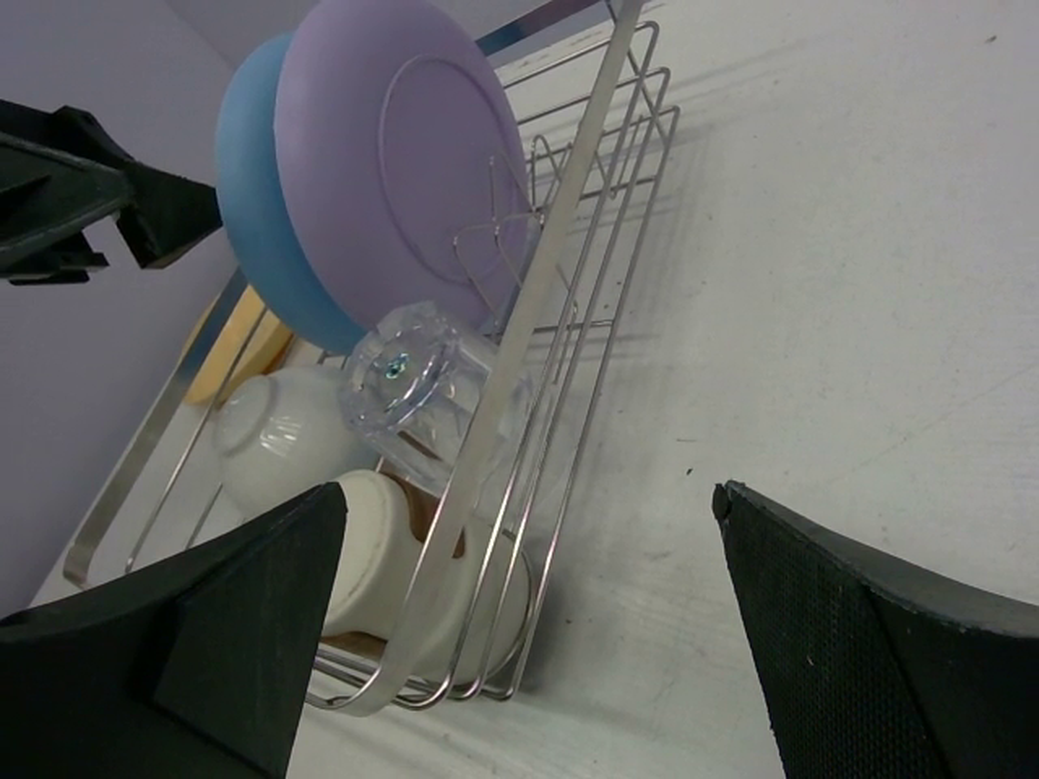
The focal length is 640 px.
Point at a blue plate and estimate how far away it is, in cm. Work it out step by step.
Location: (257, 226)
Opposite edges: (240, 66), (310, 341)
Apparent size = √((310 - 240)² + (341 - 66)²) = 284 px
Actual size ≈ 14.8 cm
Depth = focal length · actual size / apparent size = 640 · 14.8 / 284 = 33.4 cm
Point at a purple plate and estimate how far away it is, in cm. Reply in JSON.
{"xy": [395, 117], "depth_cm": 31.4}
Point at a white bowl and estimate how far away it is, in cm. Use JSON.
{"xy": [283, 438], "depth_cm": 37.2}
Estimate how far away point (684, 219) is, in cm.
39.1
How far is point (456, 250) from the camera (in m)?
0.353
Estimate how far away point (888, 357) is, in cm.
27.4
